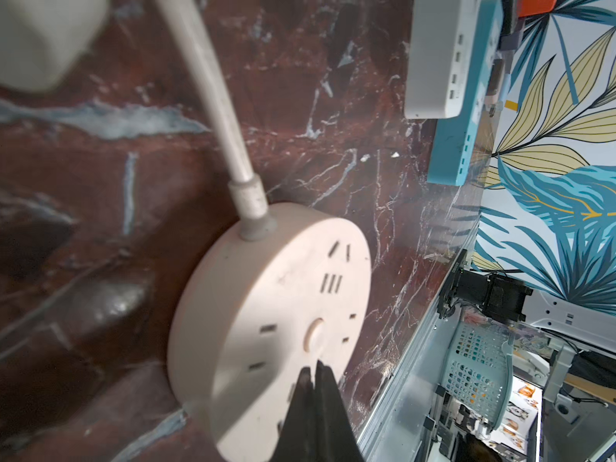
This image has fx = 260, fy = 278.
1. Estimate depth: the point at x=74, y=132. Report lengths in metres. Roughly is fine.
0.06 metres
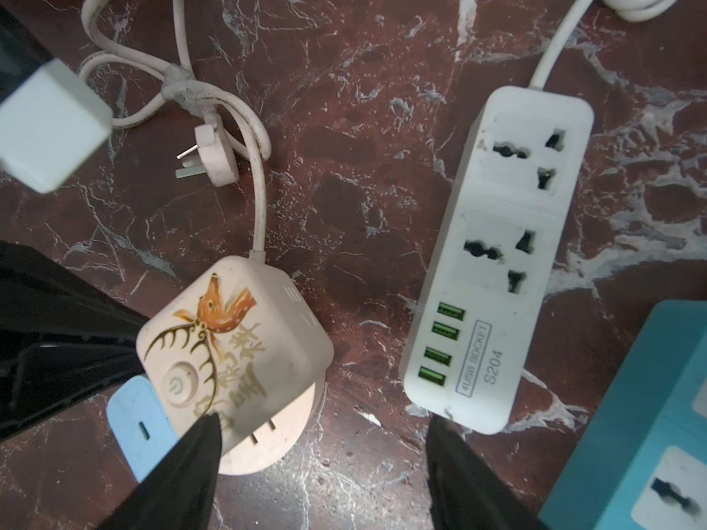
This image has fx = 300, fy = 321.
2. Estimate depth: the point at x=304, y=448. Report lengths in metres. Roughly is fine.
0.18 metres
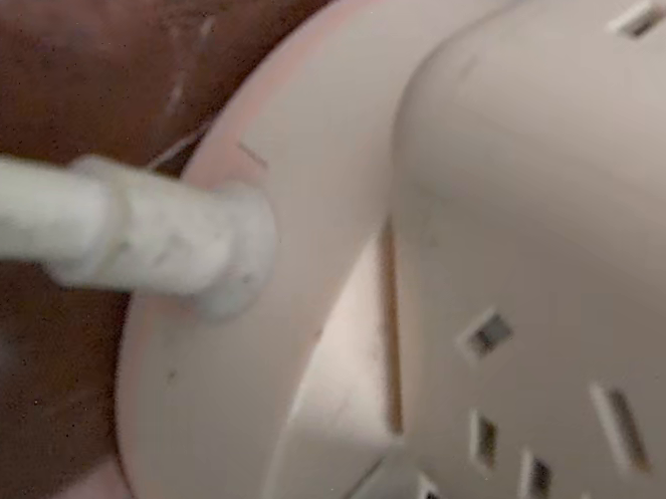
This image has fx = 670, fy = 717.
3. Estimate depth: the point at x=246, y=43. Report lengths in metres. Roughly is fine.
0.08 metres
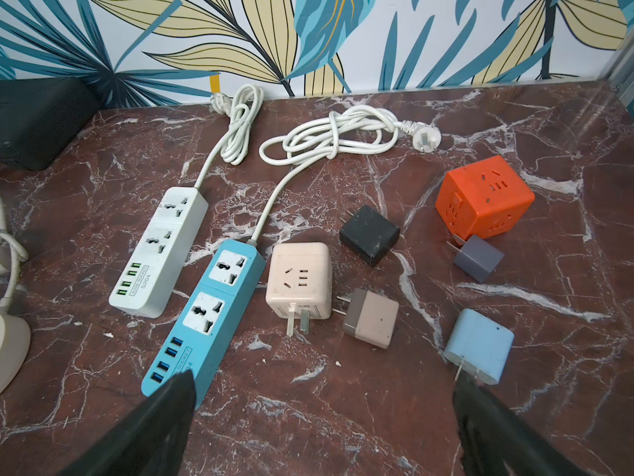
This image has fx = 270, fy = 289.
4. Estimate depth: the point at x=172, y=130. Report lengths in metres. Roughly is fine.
0.49 metres
